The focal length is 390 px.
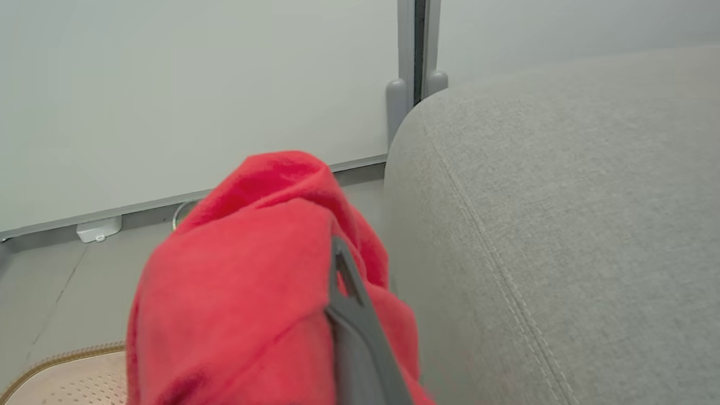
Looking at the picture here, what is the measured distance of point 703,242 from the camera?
0.775 feet

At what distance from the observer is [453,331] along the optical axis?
29.4 centimetres

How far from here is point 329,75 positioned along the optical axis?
0.722m

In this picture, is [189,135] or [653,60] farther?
[189,135]

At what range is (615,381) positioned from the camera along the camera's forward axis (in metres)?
0.195

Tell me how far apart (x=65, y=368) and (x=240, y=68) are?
0.538 meters

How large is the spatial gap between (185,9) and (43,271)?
2.141 ft

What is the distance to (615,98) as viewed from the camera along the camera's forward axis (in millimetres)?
370

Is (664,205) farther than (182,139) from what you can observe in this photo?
No

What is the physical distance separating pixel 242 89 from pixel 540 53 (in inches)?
22.38

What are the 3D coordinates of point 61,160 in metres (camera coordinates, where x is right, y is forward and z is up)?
(-0.594, 0.703, 0.087)

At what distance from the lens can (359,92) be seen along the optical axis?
2.475ft

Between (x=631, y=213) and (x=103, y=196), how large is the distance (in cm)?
89.3

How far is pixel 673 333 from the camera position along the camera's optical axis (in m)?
0.201

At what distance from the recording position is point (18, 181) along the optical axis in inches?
27.86

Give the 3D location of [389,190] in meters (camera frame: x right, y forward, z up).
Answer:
(0.036, 0.495, 0.015)

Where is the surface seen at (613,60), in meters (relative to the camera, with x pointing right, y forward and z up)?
(0.280, 0.457, 0.157)

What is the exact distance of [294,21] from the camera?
25.65 inches

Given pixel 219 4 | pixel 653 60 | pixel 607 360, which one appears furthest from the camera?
pixel 219 4

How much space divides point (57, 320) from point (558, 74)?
0.907m

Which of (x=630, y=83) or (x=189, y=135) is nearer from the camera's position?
(x=630, y=83)

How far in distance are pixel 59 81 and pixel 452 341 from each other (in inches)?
29.46

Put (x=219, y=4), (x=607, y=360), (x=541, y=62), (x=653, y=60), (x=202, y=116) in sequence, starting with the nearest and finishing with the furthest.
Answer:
(x=607, y=360), (x=653, y=60), (x=219, y=4), (x=202, y=116), (x=541, y=62)
